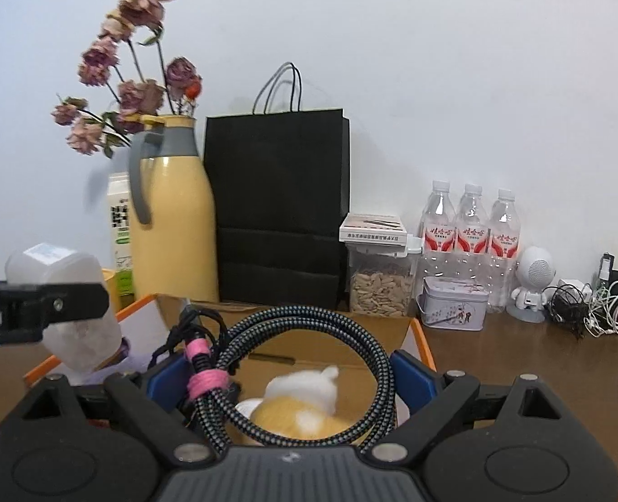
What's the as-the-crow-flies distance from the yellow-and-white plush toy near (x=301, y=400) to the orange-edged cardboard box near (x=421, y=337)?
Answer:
Around 0.147 m
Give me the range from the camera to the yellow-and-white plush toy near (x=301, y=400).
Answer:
Around 0.222 m
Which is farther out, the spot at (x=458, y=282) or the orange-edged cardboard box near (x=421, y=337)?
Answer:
The spot at (x=458, y=282)
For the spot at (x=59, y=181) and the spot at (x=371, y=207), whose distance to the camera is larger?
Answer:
The spot at (x=59, y=181)
